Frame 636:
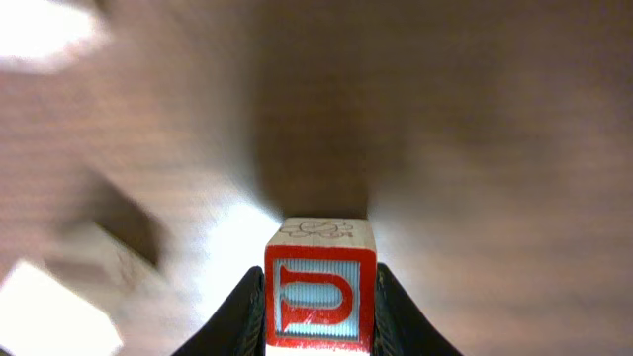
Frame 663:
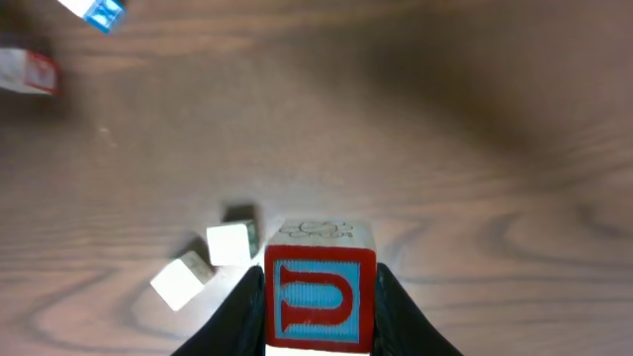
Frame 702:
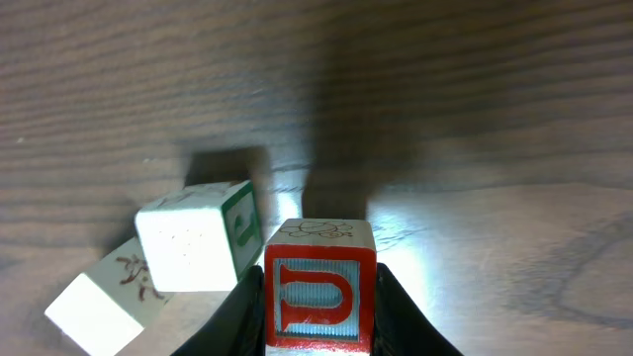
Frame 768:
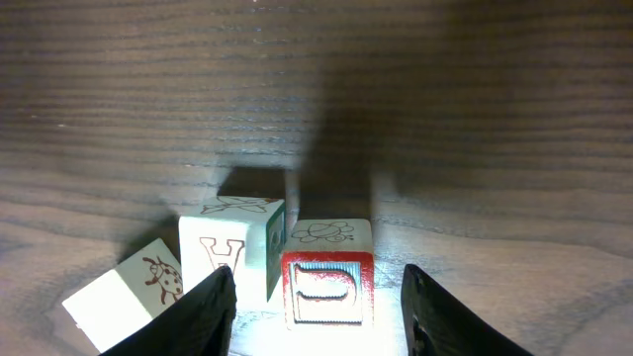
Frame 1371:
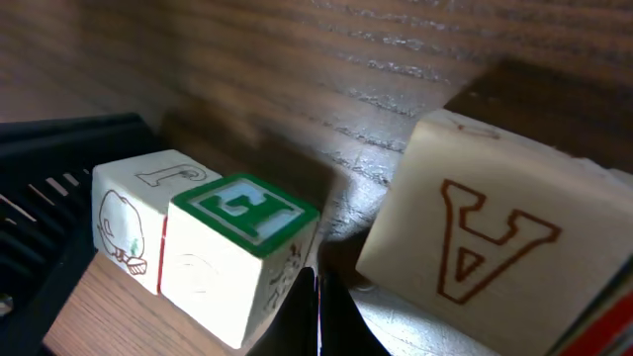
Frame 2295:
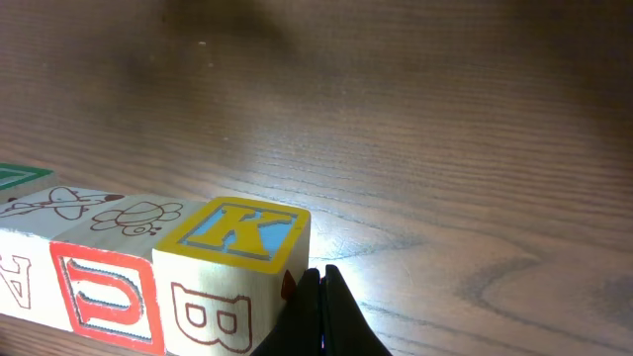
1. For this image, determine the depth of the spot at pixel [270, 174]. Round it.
Around 0.26 m.
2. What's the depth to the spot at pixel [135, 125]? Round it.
Around 0.27 m.
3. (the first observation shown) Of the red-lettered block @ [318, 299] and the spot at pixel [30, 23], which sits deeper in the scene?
The spot at pixel [30, 23].
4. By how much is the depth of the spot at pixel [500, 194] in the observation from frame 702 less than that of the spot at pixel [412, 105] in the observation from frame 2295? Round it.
0.12 m.
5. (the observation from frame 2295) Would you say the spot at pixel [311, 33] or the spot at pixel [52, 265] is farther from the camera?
The spot at pixel [311, 33].
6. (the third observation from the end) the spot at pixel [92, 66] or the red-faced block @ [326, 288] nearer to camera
The red-faced block @ [326, 288].
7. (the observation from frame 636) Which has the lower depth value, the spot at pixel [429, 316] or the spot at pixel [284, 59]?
The spot at pixel [284, 59].
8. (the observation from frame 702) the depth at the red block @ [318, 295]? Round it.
Around 0.08 m.
